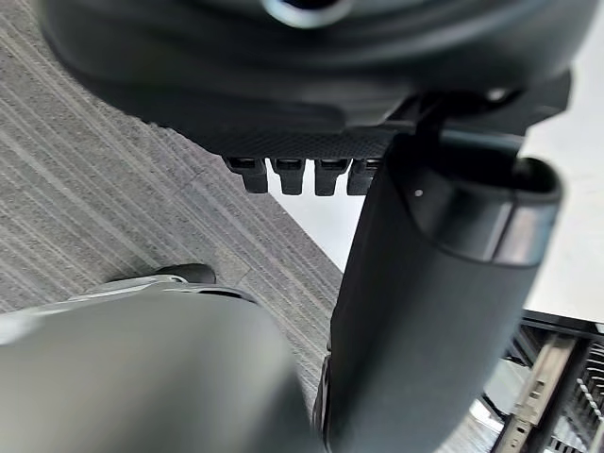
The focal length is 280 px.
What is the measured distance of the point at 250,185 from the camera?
0.469 feet

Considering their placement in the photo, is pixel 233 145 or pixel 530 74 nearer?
pixel 530 74

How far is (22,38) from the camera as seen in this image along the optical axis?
0.440 m

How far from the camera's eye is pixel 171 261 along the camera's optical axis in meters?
0.538

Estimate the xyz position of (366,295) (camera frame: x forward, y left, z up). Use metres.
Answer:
(0.054, -0.010, -0.011)

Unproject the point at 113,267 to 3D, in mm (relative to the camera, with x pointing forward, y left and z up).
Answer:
(500, 366, -51)

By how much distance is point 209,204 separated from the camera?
1.851 feet

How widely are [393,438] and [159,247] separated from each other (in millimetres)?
564

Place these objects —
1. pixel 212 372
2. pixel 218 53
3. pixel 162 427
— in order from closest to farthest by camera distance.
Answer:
1. pixel 218 53
2. pixel 162 427
3. pixel 212 372

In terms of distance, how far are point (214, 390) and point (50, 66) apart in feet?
2.139

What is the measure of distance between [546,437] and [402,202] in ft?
1.203

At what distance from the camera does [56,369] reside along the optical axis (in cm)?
6.1

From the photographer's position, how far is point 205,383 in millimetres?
93

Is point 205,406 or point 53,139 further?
point 53,139

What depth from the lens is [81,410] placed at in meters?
0.073

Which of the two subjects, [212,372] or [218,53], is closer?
[218,53]

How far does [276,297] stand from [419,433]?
0.577 meters

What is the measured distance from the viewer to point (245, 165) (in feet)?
0.368

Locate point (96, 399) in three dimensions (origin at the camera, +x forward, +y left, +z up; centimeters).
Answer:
(7.7, 6.2, -4.5)

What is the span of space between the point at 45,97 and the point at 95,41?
2.071ft

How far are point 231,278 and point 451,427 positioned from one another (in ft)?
1.843

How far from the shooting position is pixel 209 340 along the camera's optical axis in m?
0.113

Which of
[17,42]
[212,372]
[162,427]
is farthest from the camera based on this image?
[17,42]
